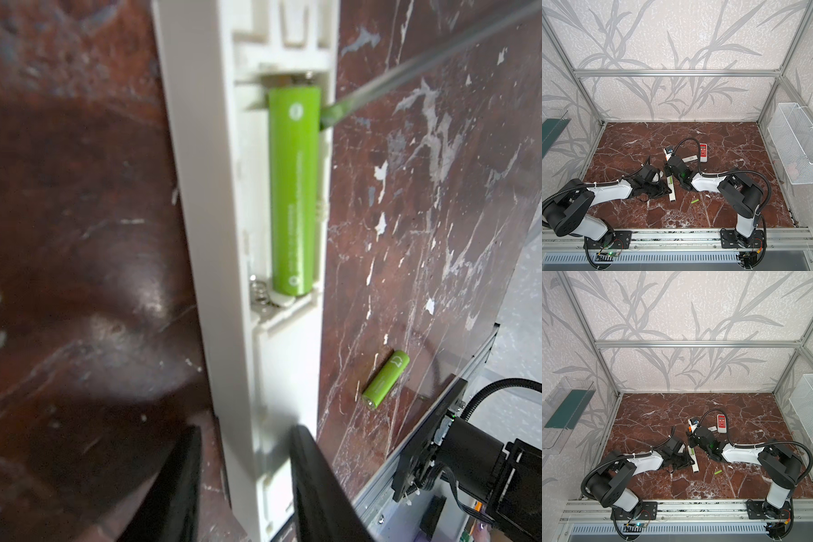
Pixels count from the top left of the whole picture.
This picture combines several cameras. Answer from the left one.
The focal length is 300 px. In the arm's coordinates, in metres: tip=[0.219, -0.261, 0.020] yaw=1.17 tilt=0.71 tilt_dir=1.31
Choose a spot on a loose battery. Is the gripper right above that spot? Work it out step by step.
Loose battery: pixel (386, 378)
Where the gripper would land: (243, 445)
Offset right in the image ~ 0.126 m
Offset up in the image ~ -0.050 m, after correcting for the viewing angle (in raw pixels, the point is above the landing spot)
Image right, in the arm's axes = (cos(yaw), sin(yaw)) = (cos(1.17), sin(1.17)) = (0.390, 0.921)
Image up, in the arm's axes = (-sin(yaw), cos(yaw)) = (-0.921, 0.390)
Move = offset right * image right + offset up * image up = 0.126 * (0.390, 0.921) + (-0.050) * (-0.921, 0.390) = (0.095, 0.097) m
Goal = tip + move = (0.219, -0.261) + (0.095, 0.097) = (0.314, -0.164) m
Distance to move = sqrt(0.095**2 + 0.097**2) = 0.136 m
Lined up (within 0.02 m)? 0.136 >= 0.02, so no
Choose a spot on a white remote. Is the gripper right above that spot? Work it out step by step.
White remote: pixel (216, 235)
Where the gripper would land: (243, 445)
Offset right in the image ~ -0.006 m
Offset up in the image ~ 0.064 m
Image right, in the arm's axes = (cos(yaw), sin(yaw)) = (cos(1.17), sin(1.17)) = (0.390, 0.921)
Image up, in the arm's axes = (-sin(yaw), cos(yaw)) = (-0.921, 0.390)
Move = offset right * image right + offset up * image up = -0.006 * (0.390, 0.921) + 0.064 * (-0.921, 0.390) = (-0.061, 0.019) m
Goal = tip + move = (0.219, -0.261) + (-0.061, 0.019) = (0.158, -0.242) m
Distance to move = sqrt((-0.061)**2 + 0.019**2) = 0.064 m
Lined up (within 0.02 m)? 0.064 >= 0.02, so no
